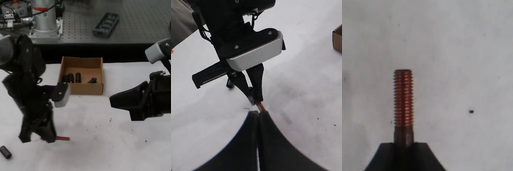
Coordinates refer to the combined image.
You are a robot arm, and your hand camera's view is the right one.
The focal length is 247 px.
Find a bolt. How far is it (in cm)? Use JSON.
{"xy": [404, 96], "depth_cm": 11.4}
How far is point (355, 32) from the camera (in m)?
0.179
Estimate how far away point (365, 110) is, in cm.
17.9
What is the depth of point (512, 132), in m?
0.207
